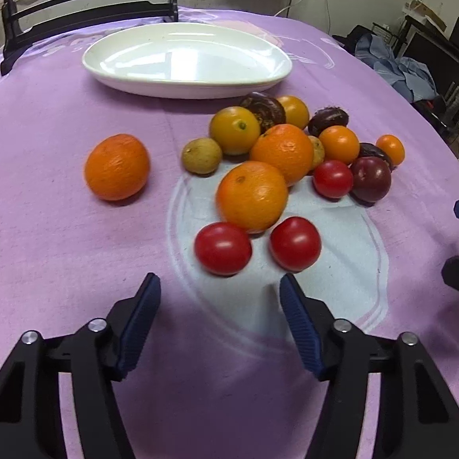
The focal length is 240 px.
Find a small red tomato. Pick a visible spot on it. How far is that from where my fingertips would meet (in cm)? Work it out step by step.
Where the fingertips would meet: pixel (218, 281), depth ≈ 13.1 cm
Small red tomato: pixel (221, 245), depth ≈ 11.9 cm
Ahead = object depth − fingertip depth = 11.9 − 13.1 = -1.2 cm
Right of the fingertips ≈ 0.2 cm
Down from the fingertips ≈ -2.1 cm
Straight-line distance = √(ahead² + right² + down²) = √((-1.2)² + 0.2² + (-2.1)²) = 2.4 cm
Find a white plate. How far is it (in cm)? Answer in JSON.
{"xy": [179, 59], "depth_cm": 26.4}
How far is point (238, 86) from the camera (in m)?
0.188
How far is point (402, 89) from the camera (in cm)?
70.5
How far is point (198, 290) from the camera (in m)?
0.127
